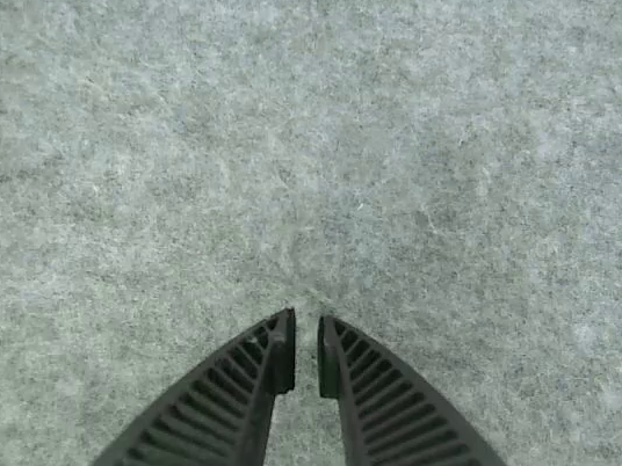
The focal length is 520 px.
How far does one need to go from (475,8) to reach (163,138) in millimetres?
156

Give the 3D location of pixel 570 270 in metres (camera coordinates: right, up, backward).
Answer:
(0.106, -0.015, -0.208)

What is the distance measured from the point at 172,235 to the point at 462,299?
4.43 inches

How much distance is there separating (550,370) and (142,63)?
0.201 meters

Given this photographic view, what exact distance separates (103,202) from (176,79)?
5.8 centimetres

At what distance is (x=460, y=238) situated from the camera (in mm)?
208

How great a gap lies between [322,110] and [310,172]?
2.9 cm

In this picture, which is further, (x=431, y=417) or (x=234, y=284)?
(x=234, y=284)

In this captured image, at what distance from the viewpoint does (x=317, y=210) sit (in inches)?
8.10

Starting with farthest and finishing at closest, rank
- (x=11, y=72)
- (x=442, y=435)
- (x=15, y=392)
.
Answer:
(x=11, y=72), (x=15, y=392), (x=442, y=435)

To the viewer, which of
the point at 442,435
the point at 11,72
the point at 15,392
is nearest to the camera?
the point at 442,435

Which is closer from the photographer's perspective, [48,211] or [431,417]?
[431,417]

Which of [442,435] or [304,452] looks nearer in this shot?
[442,435]

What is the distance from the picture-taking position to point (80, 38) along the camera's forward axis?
0.218 meters

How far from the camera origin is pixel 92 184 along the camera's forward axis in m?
0.200

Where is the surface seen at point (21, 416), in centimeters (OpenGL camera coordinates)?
(-9.2, -5.9, -17.3)

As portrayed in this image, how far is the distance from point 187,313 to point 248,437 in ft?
0.319

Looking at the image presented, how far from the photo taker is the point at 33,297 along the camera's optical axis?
0.607ft

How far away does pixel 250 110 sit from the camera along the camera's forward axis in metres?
0.216

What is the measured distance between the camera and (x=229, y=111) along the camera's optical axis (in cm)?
21.5

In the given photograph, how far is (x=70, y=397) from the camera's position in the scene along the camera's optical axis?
17.6 centimetres

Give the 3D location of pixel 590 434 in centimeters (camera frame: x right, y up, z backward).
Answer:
(10.4, -7.5, -18.7)

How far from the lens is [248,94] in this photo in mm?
219
